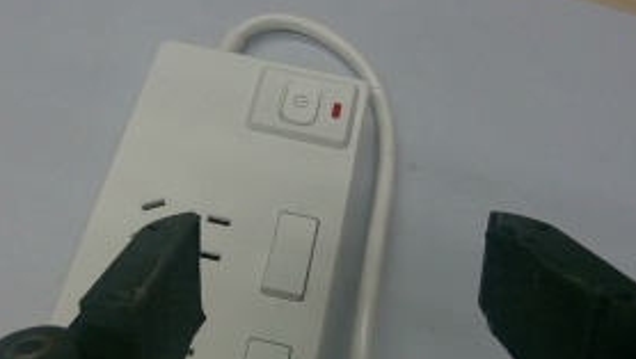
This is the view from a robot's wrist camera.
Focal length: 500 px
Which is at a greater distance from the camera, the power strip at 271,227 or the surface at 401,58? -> The surface at 401,58
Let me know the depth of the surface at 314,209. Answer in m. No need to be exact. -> 0.17 metres
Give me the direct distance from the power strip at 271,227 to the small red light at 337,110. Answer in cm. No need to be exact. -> 5 centimetres
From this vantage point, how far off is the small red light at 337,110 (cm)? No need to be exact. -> 19 centimetres
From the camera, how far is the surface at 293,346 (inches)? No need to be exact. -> 6 inches
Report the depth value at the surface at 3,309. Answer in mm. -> 170 millimetres
